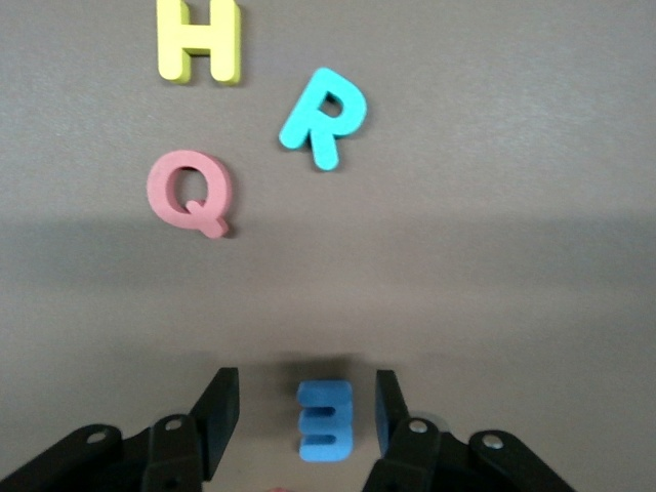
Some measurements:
Query: Between the surface at <334, 248> and the surface at <69, 315>, what's the distance, in m? Roughly is fine.
Result: 0.12
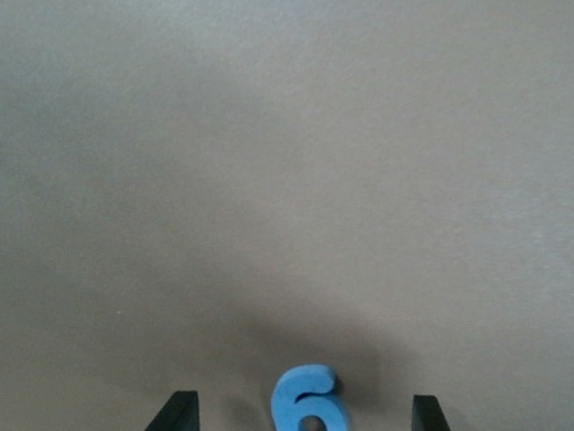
Query: Between the surface at <26, 13> and the surface at <113, 413>, what's the distance, in m? Roughly is fine.
Result: 0.14
